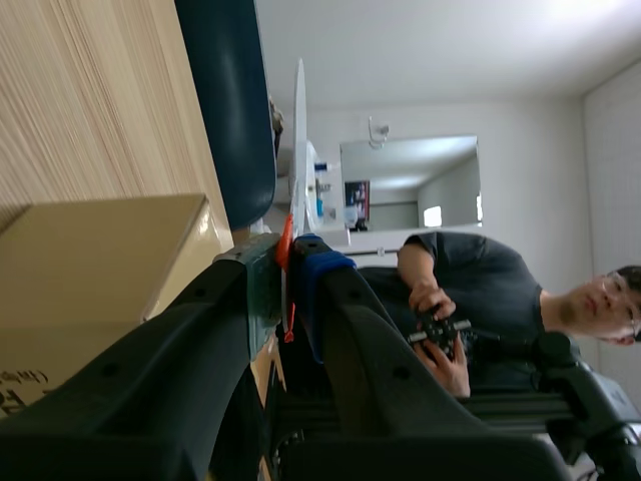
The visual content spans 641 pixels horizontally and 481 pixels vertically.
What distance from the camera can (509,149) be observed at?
8.032 feet

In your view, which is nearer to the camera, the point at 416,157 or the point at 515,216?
the point at 515,216

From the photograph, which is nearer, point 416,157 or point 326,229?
point 326,229

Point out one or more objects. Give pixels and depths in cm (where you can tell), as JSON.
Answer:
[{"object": "person", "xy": [471, 291], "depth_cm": 106.7}, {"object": "paddle", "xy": [298, 150]}, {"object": "box", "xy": [91, 261], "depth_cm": 17.7}]

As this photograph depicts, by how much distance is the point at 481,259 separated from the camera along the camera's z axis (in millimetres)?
1118

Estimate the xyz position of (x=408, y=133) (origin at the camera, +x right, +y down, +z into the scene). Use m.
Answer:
(0.522, -0.668, 2.507)

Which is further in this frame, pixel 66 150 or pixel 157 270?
pixel 66 150

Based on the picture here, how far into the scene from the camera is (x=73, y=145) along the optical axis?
0.26 metres

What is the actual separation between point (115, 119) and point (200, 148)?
19.1 cm

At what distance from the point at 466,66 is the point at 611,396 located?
5.744ft

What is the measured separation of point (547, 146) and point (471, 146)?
455mm

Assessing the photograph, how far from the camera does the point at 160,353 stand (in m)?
0.07

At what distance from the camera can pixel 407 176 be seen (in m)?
2.89

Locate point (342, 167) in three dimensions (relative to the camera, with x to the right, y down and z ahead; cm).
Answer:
(10.5, -48.1, 269.0)

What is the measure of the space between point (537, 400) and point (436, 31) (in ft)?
5.08

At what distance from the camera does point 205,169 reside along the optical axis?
513 mm

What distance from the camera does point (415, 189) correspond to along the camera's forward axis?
9.525ft

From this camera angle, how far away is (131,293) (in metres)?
0.16
